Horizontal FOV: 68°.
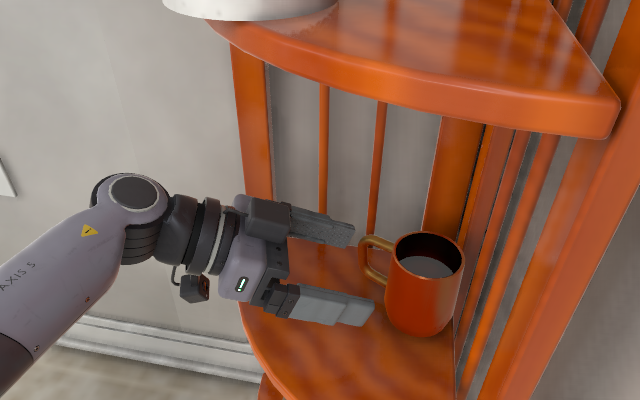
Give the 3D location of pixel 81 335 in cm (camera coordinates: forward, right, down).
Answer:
(91.6, -46.4, 26.4)

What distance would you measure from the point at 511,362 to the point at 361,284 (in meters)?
0.264

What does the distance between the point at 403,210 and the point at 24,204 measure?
58.7 centimetres

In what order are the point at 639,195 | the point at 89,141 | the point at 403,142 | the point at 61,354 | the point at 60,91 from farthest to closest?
the point at 61,354
the point at 89,141
the point at 60,91
the point at 403,142
the point at 639,195

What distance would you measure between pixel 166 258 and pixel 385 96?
274 mm

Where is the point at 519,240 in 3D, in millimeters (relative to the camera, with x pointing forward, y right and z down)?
(328, 139, 28)

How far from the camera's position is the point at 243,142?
52.8cm

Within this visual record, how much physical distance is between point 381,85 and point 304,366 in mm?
324

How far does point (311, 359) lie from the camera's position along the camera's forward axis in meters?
0.454

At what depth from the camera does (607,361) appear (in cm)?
26.6

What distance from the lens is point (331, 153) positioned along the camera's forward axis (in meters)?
0.572

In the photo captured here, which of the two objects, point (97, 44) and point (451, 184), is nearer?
point (451, 184)

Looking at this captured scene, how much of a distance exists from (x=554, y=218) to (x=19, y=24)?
0.605 metres

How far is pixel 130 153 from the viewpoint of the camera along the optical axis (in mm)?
635

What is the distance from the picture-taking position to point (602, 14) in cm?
23.7

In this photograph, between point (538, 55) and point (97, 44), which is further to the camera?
point (97, 44)

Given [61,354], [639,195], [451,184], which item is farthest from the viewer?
[61,354]

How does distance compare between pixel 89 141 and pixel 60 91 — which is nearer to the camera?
pixel 60 91

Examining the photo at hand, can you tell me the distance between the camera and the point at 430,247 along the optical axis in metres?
0.484

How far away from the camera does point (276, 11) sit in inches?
9.60

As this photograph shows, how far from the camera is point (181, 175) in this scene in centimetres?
64.0

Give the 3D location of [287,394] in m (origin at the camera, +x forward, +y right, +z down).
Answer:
(0.428, -0.030, 0.177)

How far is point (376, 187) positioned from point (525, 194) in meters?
0.237
